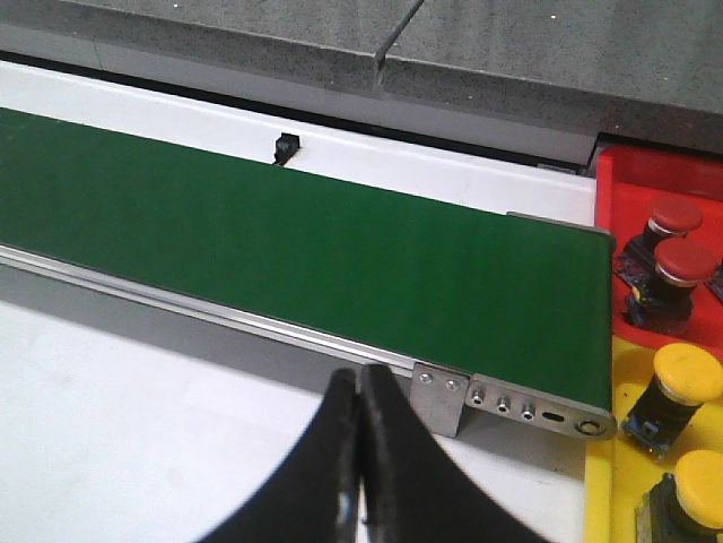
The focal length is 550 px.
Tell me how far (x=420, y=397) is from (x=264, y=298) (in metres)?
0.12

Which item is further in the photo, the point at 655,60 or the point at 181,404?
the point at 655,60

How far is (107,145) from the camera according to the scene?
0.48 metres

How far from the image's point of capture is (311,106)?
62.9 cm

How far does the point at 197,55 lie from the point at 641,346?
0.53m

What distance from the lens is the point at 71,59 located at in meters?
0.70

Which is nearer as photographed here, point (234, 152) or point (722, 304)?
point (722, 304)

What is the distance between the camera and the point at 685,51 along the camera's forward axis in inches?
22.28

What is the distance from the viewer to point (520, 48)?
1.850 feet

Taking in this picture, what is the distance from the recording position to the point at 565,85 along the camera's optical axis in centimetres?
51.0

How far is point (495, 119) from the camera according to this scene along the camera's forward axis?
56.5 cm

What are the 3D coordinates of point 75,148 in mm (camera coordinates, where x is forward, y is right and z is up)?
(474, -239, 93)

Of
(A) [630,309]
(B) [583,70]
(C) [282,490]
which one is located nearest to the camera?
(C) [282,490]

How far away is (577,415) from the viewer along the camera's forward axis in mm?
306

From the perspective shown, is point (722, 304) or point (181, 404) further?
point (722, 304)

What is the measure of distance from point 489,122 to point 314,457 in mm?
538

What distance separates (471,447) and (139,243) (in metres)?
0.27

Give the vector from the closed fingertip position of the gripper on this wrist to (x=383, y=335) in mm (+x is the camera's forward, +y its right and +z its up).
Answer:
(222, 13, -15)

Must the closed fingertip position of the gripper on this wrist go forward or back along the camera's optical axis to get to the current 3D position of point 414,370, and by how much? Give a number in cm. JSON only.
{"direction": "forward", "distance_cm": 21.4}

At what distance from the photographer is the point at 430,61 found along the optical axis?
540mm

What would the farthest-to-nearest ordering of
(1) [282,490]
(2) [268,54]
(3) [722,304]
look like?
(2) [268,54] → (3) [722,304] → (1) [282,490]

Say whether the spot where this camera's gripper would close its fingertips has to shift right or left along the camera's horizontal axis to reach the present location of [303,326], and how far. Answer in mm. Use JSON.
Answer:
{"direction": "left", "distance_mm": 37}

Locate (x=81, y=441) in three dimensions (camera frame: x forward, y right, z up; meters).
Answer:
(0.362, -0.178, -0.118)

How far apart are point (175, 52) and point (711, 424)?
61.1cm

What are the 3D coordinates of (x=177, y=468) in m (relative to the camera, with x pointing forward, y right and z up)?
(0.351, -0.113, -0.131)

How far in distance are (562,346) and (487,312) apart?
0.05 meters

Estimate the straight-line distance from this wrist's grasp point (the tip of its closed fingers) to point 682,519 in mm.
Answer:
246
